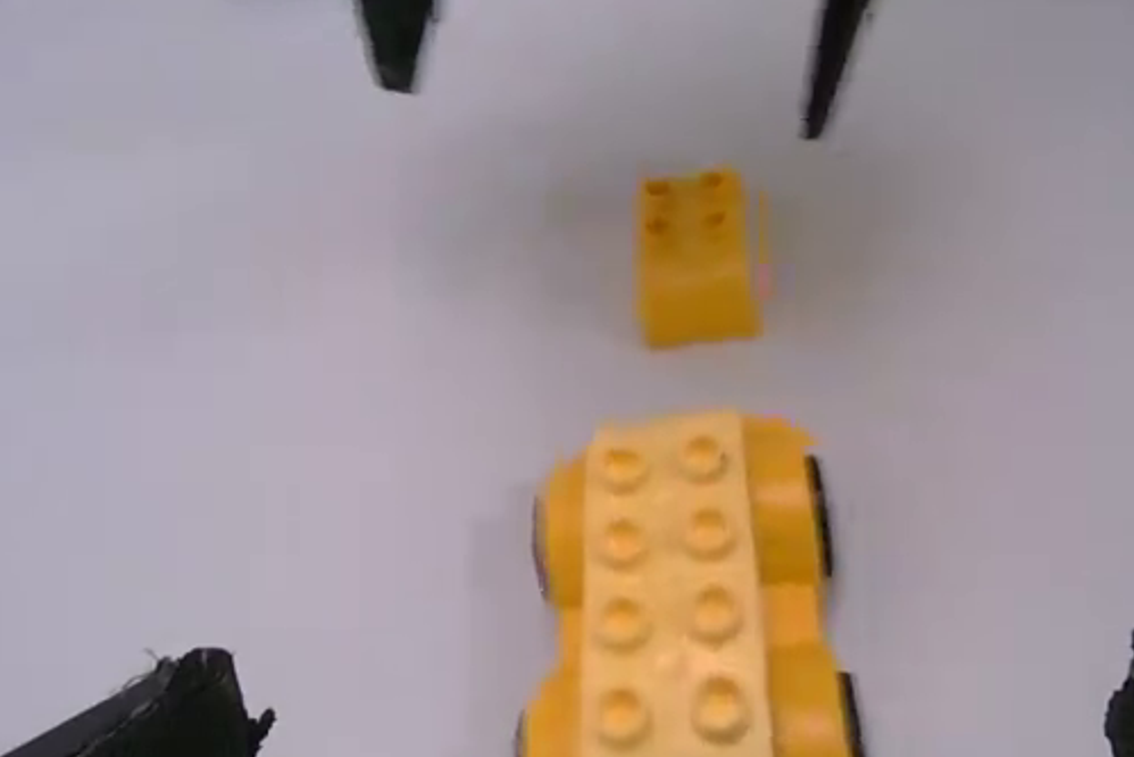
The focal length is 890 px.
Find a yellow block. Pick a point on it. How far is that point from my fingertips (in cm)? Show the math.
Where the fingertips would meet: at (673, 703), depth ~ 9.5 cm
Yellow block: at (698, 258), depth ~ 23.8 cm
Ahead = object depth - fingertip depth = 23.8 - 9.5 = 14.3 cm
Right of the fingertips ~ 0.7 cm
Down from the fingertips ~ -6.7 cm
Distance = sqrt(ahead**2 + right**2 + down**2) = sqrt(14.3**2 + 0.7**2 + (-6.7)**2) = 15.8 cm
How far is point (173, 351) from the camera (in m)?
0.282
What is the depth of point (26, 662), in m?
0.217
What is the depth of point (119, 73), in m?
0.415
